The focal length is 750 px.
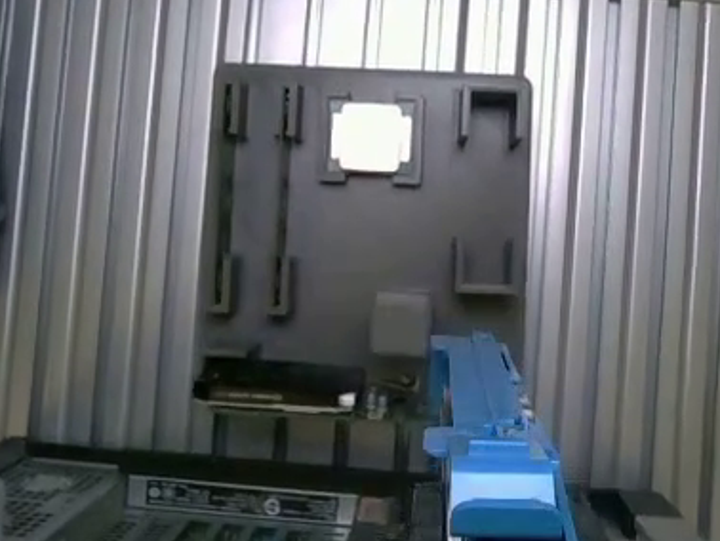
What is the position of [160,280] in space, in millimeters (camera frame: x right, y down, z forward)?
(-126, 6, 498)

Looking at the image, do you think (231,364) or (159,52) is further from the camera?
(159,52)

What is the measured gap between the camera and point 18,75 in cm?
50.2

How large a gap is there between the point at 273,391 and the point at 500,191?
0.609 ft

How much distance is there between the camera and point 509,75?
478 mm

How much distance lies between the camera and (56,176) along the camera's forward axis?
1.660 ft

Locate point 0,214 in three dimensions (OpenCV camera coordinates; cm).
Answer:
(-22.9, -3.7, 50.2)

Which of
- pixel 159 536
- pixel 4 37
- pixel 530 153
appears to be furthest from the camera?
pixel 4 37

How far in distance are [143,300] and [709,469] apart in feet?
1.25

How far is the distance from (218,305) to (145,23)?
192 mm

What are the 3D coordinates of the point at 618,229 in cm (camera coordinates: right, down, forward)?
(16.8, -2.6, 47.4)

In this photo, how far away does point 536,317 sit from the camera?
48.3 cm

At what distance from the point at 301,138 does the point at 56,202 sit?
0.548 ft

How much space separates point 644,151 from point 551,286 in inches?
4.25

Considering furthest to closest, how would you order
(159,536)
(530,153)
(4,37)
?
(4,37) > (530,153) > (159,536)

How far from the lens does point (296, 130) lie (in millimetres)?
465

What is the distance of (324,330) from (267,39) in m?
0.19

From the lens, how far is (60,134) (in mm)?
503

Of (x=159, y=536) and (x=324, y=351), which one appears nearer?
(x=159, y=536)

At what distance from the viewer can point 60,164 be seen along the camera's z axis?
0.51m

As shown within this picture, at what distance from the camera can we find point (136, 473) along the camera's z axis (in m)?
0.49

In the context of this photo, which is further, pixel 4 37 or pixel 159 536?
pixel 4 37

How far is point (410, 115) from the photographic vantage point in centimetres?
46.6
